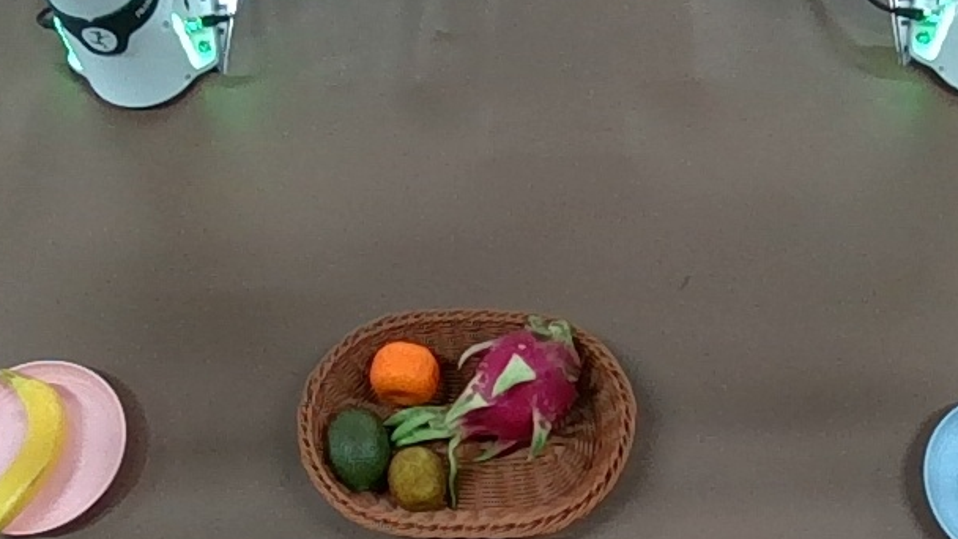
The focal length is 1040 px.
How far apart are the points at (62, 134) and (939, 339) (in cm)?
107.7
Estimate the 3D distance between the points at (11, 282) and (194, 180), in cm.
24.0
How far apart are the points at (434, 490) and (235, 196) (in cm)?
46.7
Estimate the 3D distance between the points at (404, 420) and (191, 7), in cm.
63.0
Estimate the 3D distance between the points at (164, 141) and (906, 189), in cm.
90.3
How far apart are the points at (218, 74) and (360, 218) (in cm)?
28.0
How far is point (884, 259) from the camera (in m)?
1.20
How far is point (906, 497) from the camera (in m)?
1.10
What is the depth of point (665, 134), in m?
1.26
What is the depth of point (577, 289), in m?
1.19
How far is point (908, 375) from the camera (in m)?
1.15
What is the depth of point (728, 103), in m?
1.28
